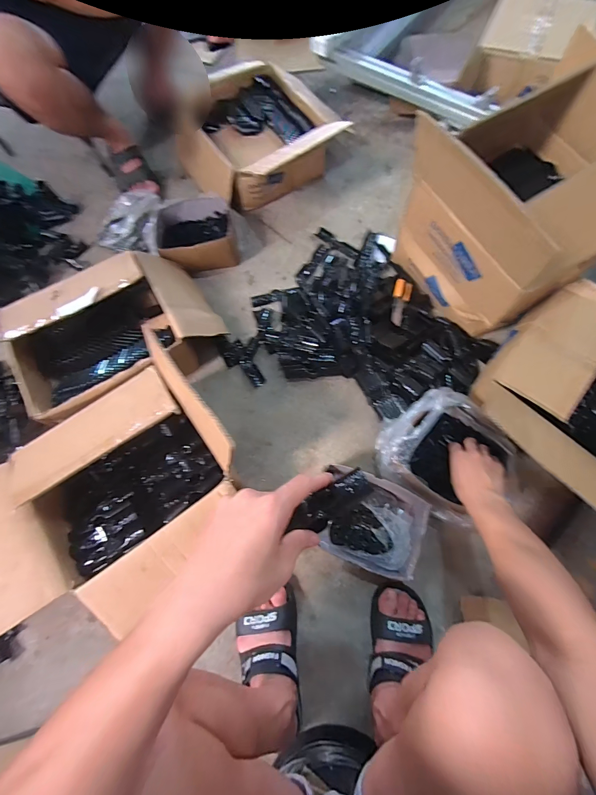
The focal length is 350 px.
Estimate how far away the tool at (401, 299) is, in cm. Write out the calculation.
Edges: (405, 279), (395, 325)
Real size parallel to the image plane ≈ 10.9 cm
Apparent size = sqrt((405 - 395)^2 + (325 - 279)^2) = 47 px
Depth = focal length * real size / apparent size = 350 * 10.9 / 47 = 81.2 cm
